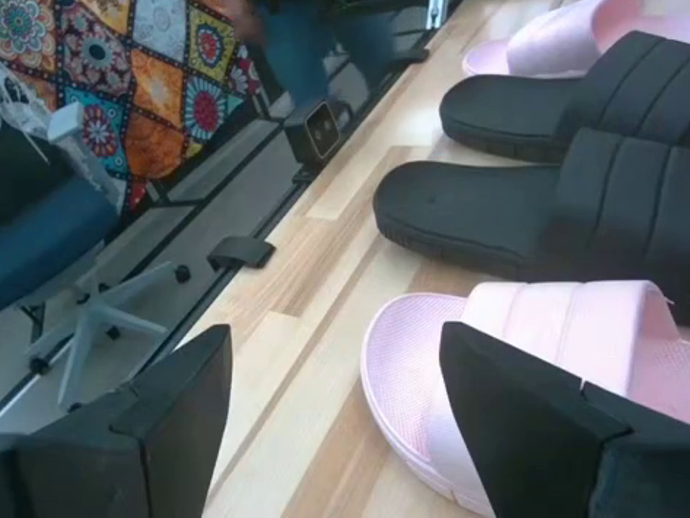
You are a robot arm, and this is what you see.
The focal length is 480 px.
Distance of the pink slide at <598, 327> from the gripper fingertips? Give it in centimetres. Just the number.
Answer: 13.2
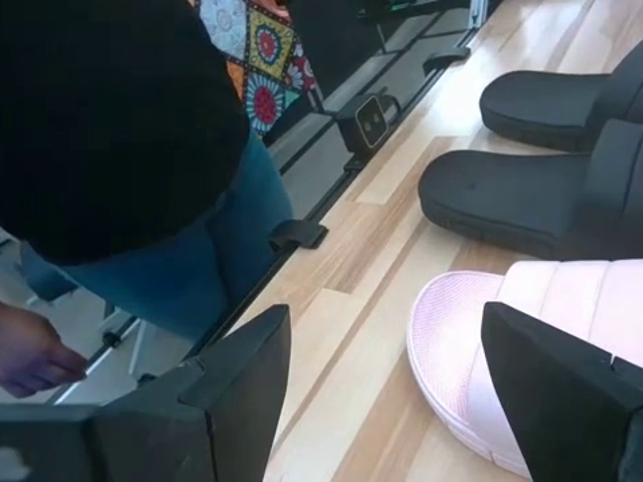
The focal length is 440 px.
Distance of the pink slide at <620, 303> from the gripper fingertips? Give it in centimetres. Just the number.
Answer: 13.0
